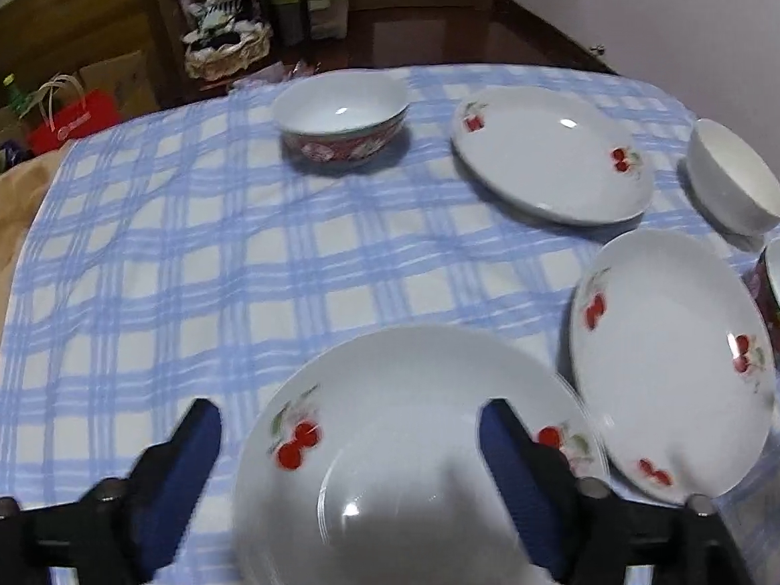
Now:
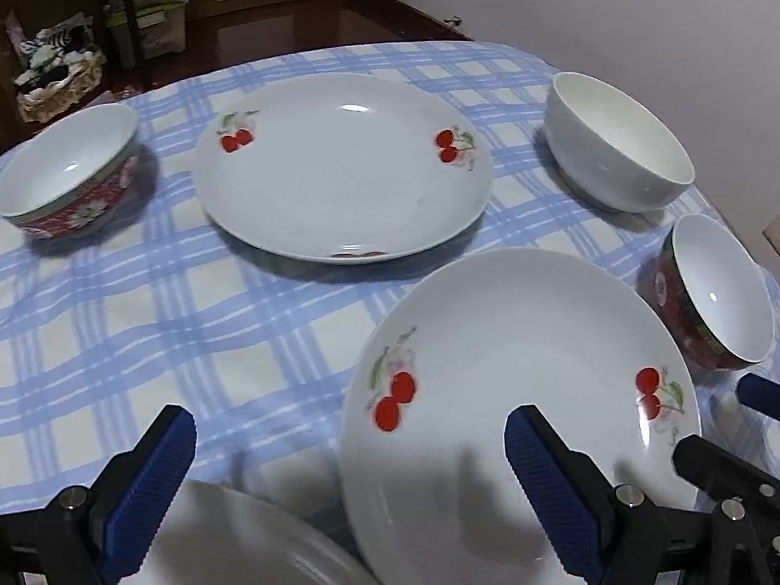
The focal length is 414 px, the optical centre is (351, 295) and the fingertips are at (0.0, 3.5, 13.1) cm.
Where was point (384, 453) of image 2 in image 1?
[587, 342]
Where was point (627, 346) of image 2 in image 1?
[732, 316]
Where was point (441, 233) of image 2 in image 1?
[617, 217]
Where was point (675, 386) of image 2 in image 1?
[760, 351]
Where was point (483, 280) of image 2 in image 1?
[649, 248]
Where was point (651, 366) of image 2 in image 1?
[745, 335]
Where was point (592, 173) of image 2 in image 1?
[716, 198]
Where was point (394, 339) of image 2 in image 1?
[599, 270]
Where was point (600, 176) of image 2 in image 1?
[722, 202]
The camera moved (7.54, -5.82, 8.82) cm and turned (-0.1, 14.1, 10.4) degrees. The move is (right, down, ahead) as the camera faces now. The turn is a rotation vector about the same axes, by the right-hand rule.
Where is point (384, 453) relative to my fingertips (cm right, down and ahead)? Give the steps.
In image 1: (587, 342)
Lens distortion: large, but it mostly cancels out here
With the camera's turn undone = (587, 342) rotated by (0.1, -14.1, -10.4) degrees = (471, 306)
Parallax in y = 306 - 453 = -147 px
Pixels from centre = 306 - 295 = 11 px
Depth = (focal length * move down - pixels from centre * move ahead) / parallax = (414 * (-5.82) - 11 * 8.82) / (-147) = (-2409.48 - 97.02) / (-147) = -2506.5 / (-147) = 17.1 cm
Right of the camera ≈ 1.5 cm
Down from the camera ≈ 6.9 cm
Offset = (right, down, depth) - fingertips = (1.5, 6.9, 17.1) - (0.0, 3.5, 13.1) = (1.5, 3.4, 4.0) cm
Between the fingers? no
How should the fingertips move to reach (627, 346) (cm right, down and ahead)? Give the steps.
In image 1: (732, 316)
Lens distortion: too large to triangulate
Depth by eye ≈ 18.7 cm
Right of the camera ≈ 15.0 cm
Down from the camera ≈ 2.8 cm
Offset = (right, down, depth) - fingertips = (15.0, 2.8, 18.7) - (0.0, 3.5, 13.1) = (15.0, -0.7, 5.6) cm
Between the fingers? no
